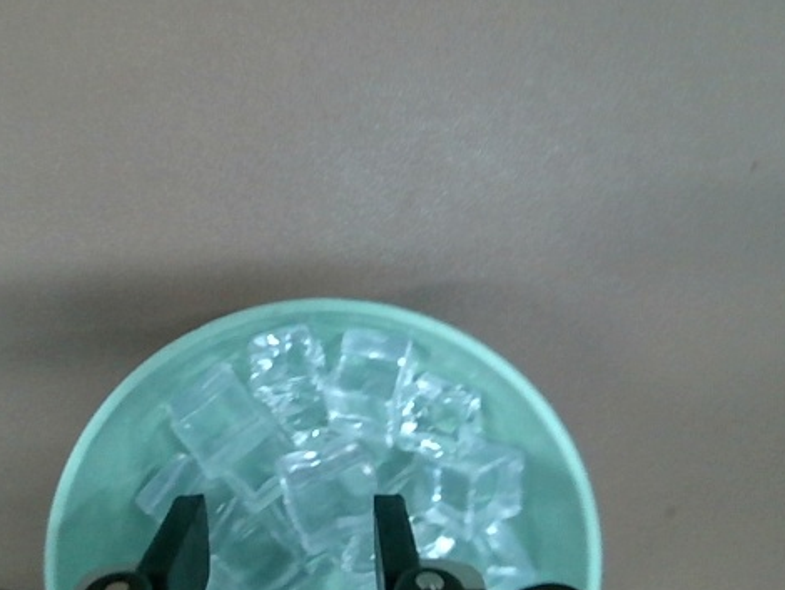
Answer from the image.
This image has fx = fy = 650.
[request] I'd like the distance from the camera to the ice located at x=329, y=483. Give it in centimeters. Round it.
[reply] 18 centimeters
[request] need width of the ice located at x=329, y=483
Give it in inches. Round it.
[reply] 1 inch
